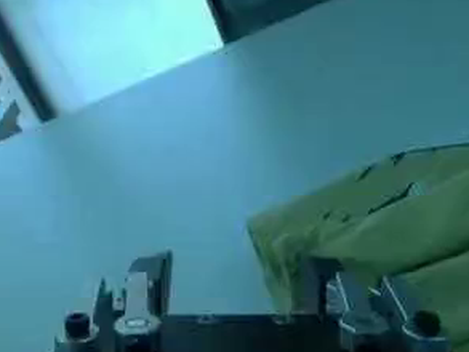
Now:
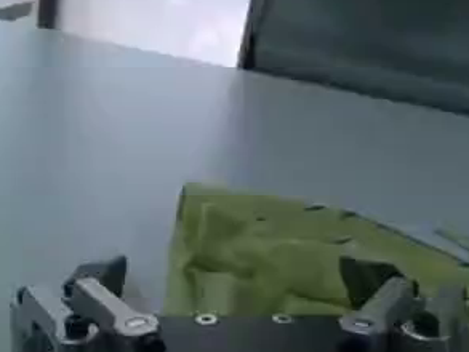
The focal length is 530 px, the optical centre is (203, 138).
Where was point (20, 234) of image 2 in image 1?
out of view
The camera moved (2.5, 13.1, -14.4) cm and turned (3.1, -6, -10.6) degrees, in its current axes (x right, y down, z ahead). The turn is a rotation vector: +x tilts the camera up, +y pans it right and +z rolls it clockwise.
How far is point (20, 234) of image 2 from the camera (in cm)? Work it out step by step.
In image 1: out of view, so can't triangulate
Depth by eye ~ 24.5 cm
